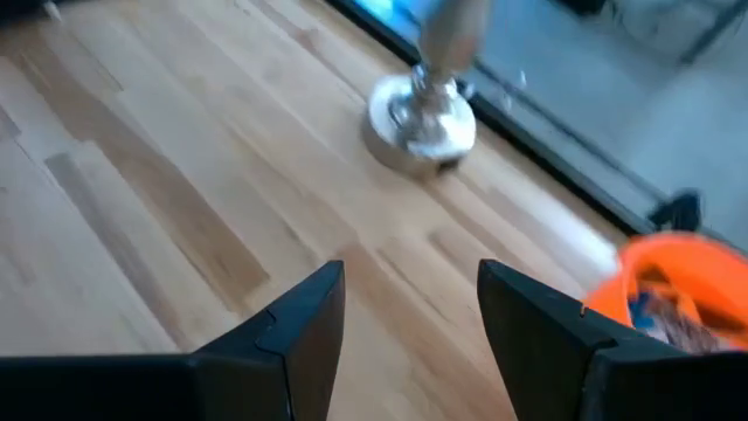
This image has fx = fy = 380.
end-effector offset to the orange bowl at (678, 291): Right 0.244 m, down 0.123 m, forward 0.183 m
